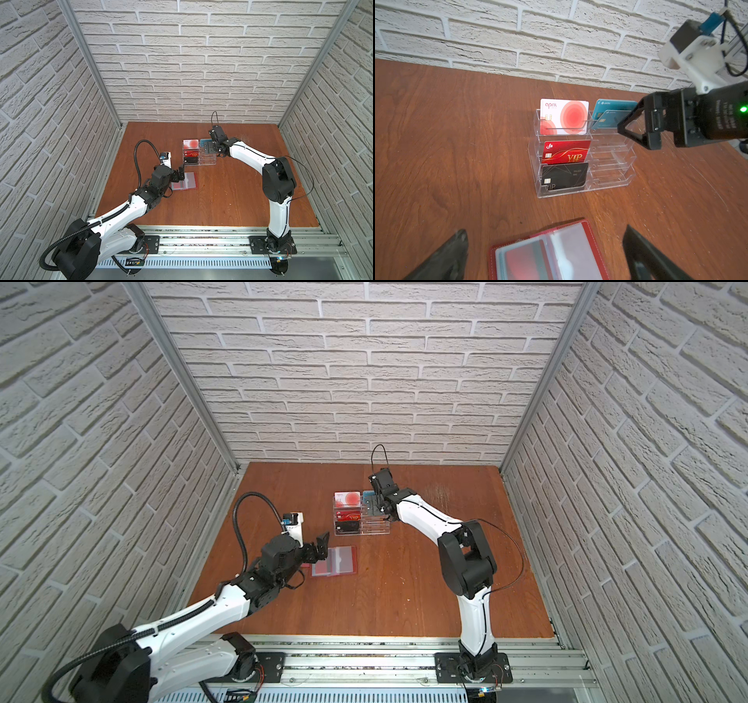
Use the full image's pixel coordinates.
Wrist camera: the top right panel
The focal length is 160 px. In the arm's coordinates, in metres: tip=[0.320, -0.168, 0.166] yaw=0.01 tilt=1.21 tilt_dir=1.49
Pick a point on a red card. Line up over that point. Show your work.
Red card: pixel (524, 260)
Where the gripper would land: (519, 267)
Gap right in the picture ~ 0.006 m
Gap up in the picture ~ 0.007 m
Picture right, in the arm's axes = (cos(yaw), sin(yaw)) = (cos(0.01), sin(0.01)) = (1.000, 0.010)
Picture up, in the arm's axes = (-sin(yaw), cos(yaw)) = (-0.010, 1.000)
Move = gap right * picture right + gap up * picture up = 0.006 * (1.000, 0.010) + 0.007 * (-0.010, 1.000) = (0.006, 0.007) m
Goal = tip + move = (0.320, -0.168) + (0.006, 0.007) = (0.326, -0.161) m
Distance to move = sqrt(0.006**2 + 0.007**2) = 0.009 m
Already lined up (within 0.02 m)? 0.009 < 0.02, so yes
